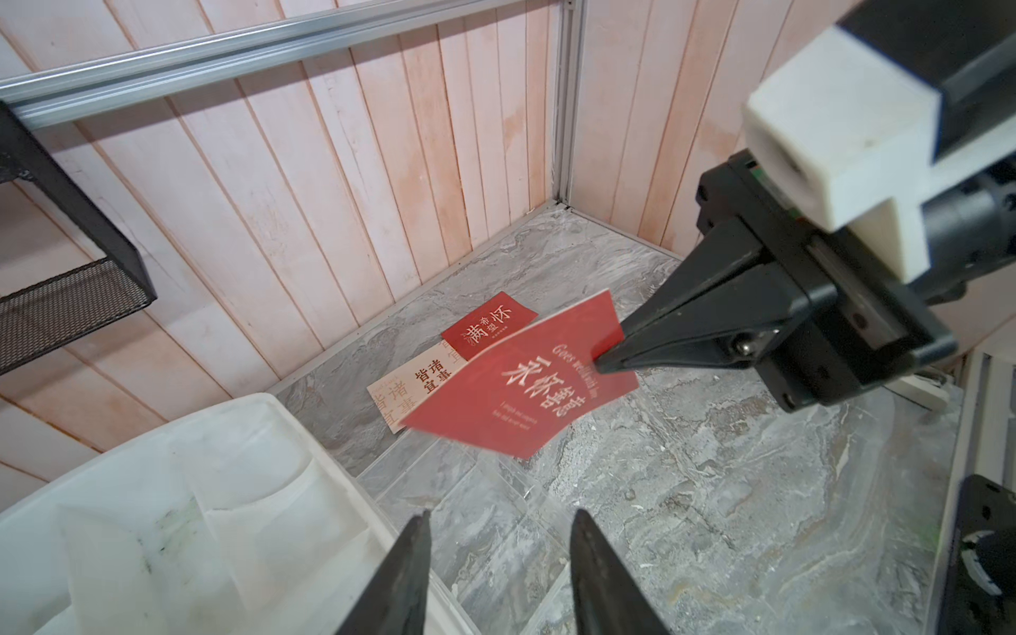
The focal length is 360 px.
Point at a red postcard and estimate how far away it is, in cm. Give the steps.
Location: (531, 384)
Endpoints: (452, 438), (620, 329)
Apparent size = sqrt((620 - 452)^2 + (438 - 329)^2) = 200 px
Real size: about 8.3 cm
Depth = focal length * real size / apparent size = 360 * 8.3 / 200 = 14.9 cm
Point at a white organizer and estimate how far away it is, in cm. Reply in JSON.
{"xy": [150, 532], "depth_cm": 22.5}
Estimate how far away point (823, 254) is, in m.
0.124
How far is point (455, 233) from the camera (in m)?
0.693
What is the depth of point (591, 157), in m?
0.754
